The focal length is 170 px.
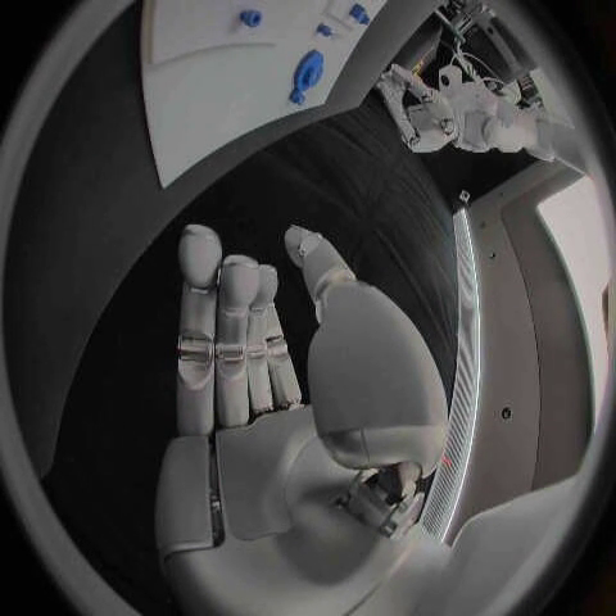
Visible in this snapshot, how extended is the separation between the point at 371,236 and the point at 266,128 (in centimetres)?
89.1

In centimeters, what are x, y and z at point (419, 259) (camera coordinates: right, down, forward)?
(93.2, -30.6, 118.8)

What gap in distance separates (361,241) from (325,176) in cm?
38.2

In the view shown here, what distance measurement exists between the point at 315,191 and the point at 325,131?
580 millimetres

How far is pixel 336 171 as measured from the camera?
97.2 cm

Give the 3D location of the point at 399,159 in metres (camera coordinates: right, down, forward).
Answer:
(1.083, -1.322, 1.491)

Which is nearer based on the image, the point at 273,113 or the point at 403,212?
the point at 273,113

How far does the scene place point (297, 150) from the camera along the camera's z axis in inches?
34.18

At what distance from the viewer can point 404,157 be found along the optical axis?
1.597 m

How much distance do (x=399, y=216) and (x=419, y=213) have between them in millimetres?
435

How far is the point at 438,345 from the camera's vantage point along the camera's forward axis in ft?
3.603

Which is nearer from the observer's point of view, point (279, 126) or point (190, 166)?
point (190, 166)

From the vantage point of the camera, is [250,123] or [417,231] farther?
[417,231]

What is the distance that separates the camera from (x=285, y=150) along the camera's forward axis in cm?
83.2

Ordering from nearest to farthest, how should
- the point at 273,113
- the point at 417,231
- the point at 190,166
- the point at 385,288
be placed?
1. the point at 190,166
2. the point at 273,113
3. the point at 385,288
4. the point at 417,231

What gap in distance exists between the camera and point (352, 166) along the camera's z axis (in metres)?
1.057

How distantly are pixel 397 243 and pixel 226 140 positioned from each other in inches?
47.56

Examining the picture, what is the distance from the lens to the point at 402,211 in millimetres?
1225

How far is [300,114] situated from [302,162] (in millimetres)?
671

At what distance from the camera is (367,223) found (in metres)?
0.991

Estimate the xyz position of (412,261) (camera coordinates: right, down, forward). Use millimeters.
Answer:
(828, -280, 1138)

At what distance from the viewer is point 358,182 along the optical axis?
1042mm

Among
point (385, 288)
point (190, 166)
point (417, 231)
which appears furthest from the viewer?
point (417, 231)
